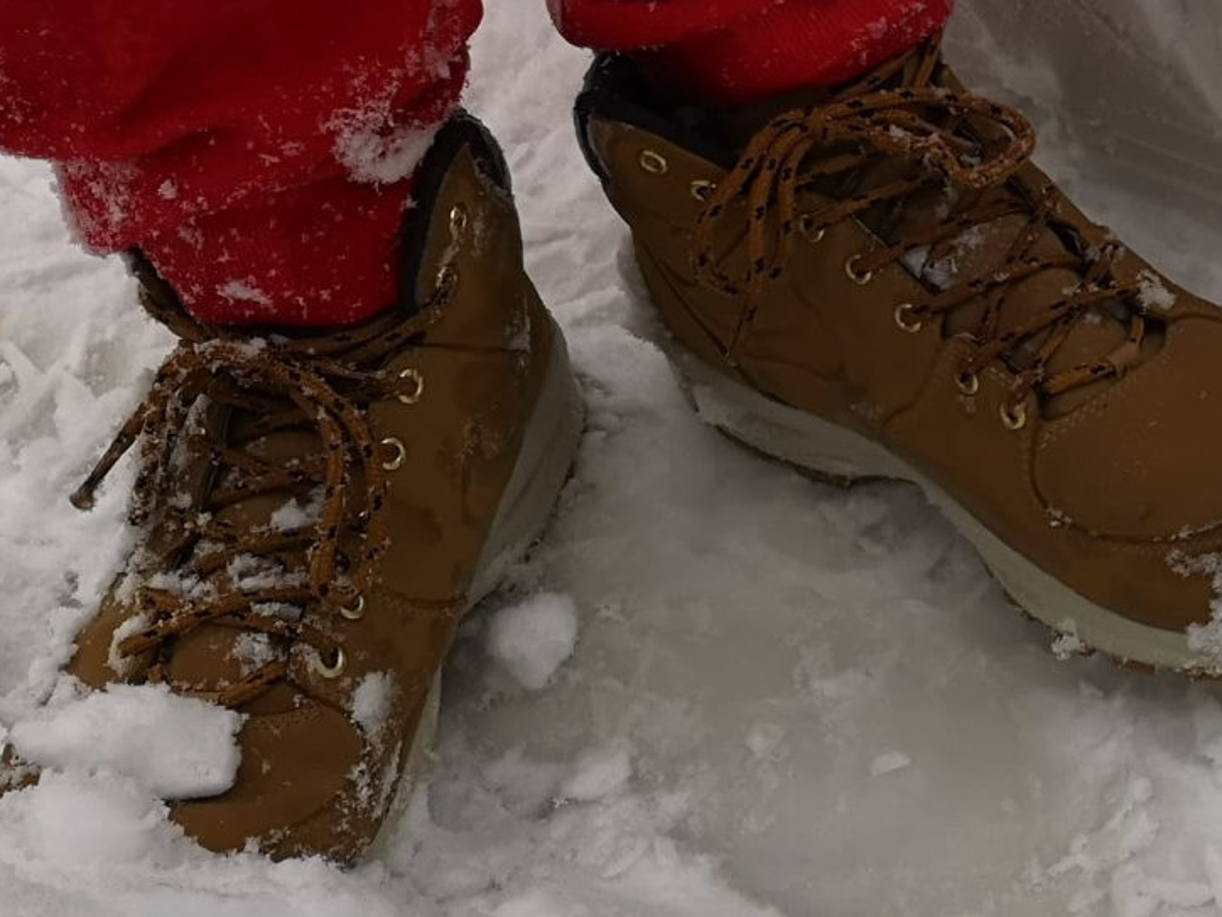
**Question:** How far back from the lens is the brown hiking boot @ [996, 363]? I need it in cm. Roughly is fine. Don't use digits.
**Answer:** Eighty-four centimetres.

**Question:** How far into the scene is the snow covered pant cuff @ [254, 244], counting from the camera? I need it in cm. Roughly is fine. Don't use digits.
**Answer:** Eighty-three centimetres.

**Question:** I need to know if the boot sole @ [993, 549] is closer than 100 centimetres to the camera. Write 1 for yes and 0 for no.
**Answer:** 1

